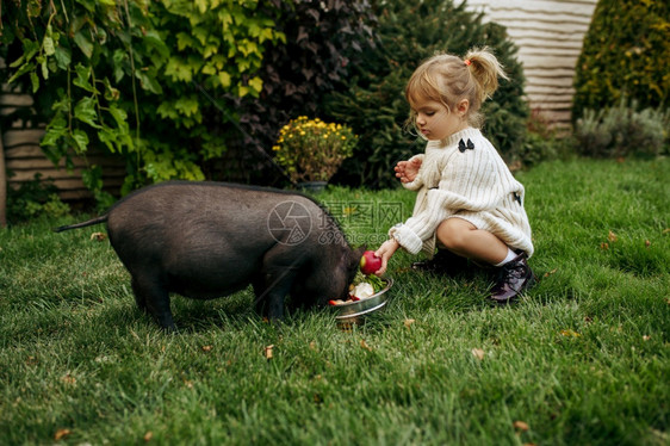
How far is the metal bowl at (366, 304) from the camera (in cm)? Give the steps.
Edges: (334, 312), (393, 283)
Physical span ≈ 31.9 cm
Apparent span = √((393 - 334)² + (312 - 283)²) = 66 px
Focal length ≈ 510 px
Depth = focal length × physical span / apparent span = 510 × 31.9 / 66 = 246.5 cm
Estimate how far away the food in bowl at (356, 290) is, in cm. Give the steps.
Edges: (329, 304), (376, 275)
Physical span ≈ 29.2 cm
Apparent span = √((376 - 329)² + (304 - 275)²) = 55 px
Depth = focal length × physical span / apparent span = 510 × 29.2 / 55 = 270.8 cm
